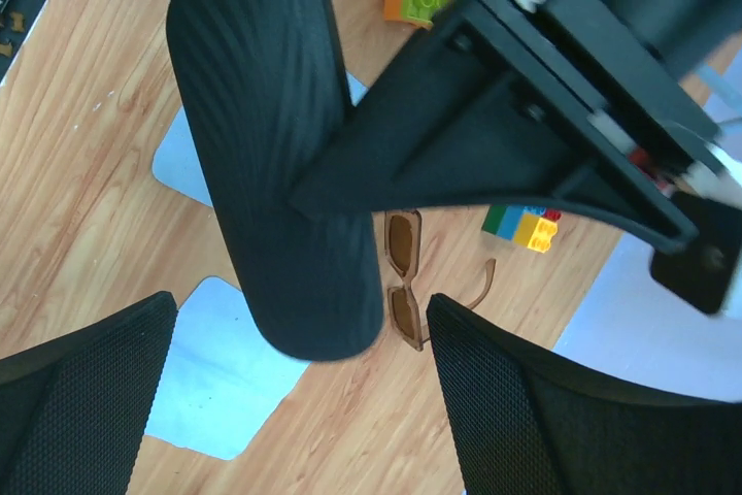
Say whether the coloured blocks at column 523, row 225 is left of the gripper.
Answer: No.
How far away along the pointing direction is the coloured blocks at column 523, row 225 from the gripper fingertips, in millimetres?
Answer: Looks like 214 millimetres.
